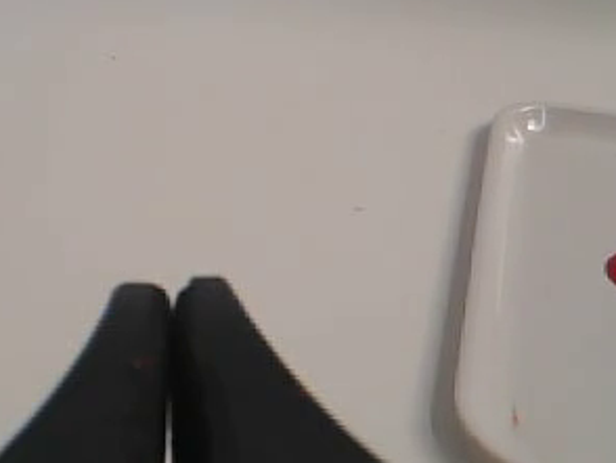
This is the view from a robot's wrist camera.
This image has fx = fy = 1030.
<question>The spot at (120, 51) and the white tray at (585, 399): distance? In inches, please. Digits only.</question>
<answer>13.7</answer>
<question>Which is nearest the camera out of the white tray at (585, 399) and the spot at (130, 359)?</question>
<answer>spot at (130, 359)</answer>
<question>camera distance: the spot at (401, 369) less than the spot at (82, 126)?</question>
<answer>Yes</answer>
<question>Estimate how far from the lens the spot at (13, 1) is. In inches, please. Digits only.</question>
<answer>26.5</answer>
